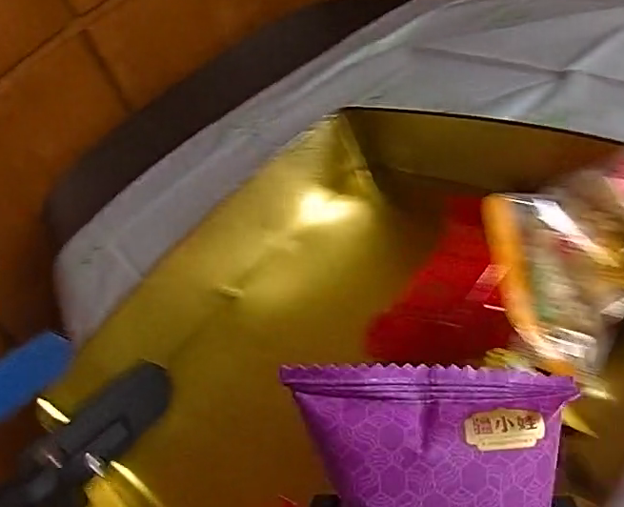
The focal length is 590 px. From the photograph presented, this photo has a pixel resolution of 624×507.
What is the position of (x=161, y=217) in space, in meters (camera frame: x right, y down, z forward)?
(-0.134, -0.034, 0.510)

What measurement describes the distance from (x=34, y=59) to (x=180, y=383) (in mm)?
671

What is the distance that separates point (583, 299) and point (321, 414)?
0.144m

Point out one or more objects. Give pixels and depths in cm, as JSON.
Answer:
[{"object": "purple snack packet", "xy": [435, 501], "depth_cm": 9.4}]

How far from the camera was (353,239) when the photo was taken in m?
0.361

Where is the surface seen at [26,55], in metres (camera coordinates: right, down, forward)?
(-0.434, -0.304, 0.766)

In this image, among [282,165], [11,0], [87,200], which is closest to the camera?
[282,165]

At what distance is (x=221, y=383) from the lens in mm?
318

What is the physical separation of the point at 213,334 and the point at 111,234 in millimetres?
232

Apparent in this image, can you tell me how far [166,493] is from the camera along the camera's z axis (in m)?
0.279

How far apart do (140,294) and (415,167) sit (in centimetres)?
19.0

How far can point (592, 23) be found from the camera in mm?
450

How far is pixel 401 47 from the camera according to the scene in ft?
1.880

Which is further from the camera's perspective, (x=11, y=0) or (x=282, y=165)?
(x=11, y=0)

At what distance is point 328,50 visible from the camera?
26.78 inches

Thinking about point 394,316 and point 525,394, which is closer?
point 525,394

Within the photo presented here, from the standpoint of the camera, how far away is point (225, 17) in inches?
36.12

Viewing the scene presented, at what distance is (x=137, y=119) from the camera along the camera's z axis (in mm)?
804
